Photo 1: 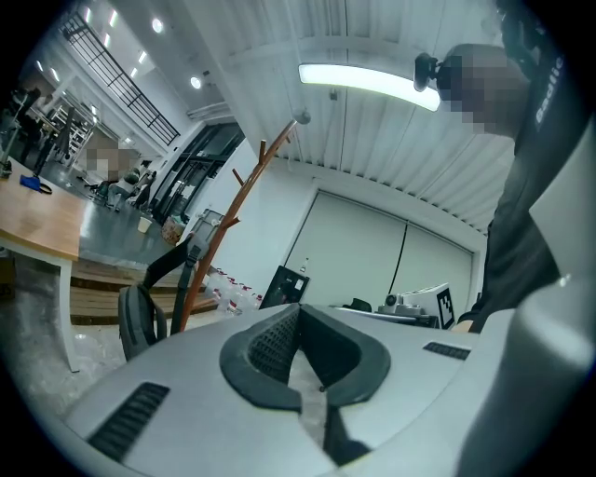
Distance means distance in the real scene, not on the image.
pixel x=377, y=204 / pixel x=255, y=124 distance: 2.46 m
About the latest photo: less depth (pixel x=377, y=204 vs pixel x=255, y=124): Pixel x=255, y=124
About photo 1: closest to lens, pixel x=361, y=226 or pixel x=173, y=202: Pixel x=361, y=226
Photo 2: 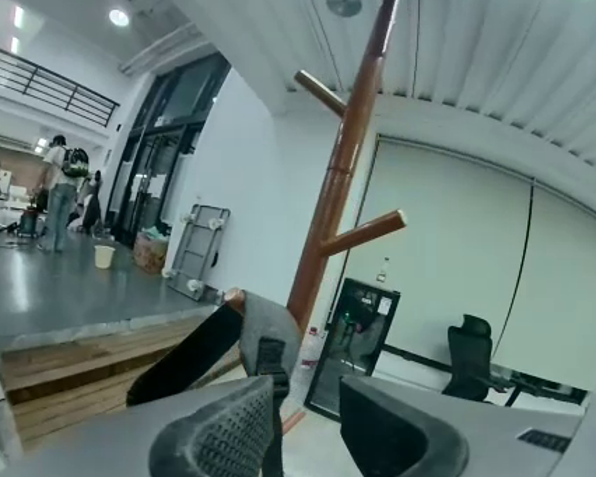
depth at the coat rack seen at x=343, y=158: 0.24 m
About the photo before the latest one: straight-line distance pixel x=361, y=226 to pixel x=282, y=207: 1.40 m
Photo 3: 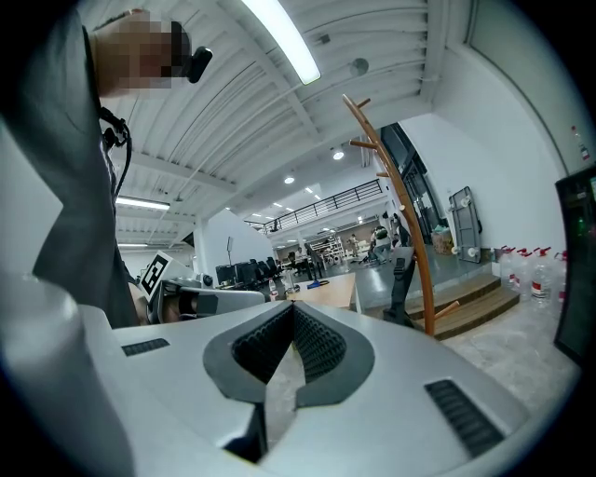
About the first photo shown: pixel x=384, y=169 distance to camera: 1.82 m
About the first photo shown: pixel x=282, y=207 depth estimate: 2.42 m
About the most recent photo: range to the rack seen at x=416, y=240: 0.35 m
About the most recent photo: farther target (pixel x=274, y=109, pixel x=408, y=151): Pixel x=408, y=151
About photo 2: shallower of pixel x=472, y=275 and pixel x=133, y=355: Pixel x=133, y=355
